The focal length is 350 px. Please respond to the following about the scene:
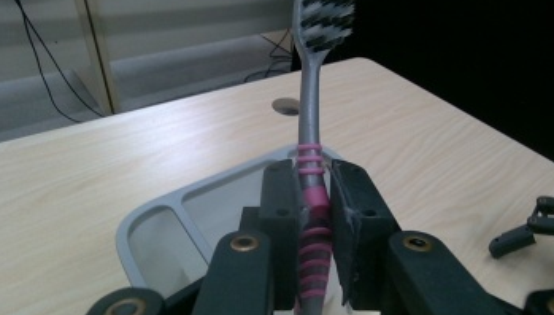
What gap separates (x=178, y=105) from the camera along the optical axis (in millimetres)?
476

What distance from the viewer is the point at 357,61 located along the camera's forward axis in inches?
25.71

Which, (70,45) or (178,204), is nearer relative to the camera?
(178,204)

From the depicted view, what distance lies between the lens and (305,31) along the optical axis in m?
0.10

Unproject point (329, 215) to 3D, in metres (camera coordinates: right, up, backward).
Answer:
(0.014, -0.016, -0.095)

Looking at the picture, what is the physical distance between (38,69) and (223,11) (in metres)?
0.78

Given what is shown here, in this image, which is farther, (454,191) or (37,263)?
(454,191)

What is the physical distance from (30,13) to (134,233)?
1314 millimetres

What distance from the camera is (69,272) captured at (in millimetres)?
277

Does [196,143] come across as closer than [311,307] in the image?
No

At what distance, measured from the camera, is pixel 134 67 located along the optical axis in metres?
1.67

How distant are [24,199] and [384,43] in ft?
4.51

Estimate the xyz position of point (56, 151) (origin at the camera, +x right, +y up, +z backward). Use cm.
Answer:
(-24.5, 0.6, -38.2)

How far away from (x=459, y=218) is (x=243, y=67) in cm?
173.5

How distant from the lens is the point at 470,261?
12.84 inches

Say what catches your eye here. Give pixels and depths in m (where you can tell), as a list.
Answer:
- grey tray (151, 223): 0.193 m
- toothbrush (313, 126)

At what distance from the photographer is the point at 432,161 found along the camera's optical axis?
1.444 feet

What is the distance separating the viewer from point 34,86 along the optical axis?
1462 mm
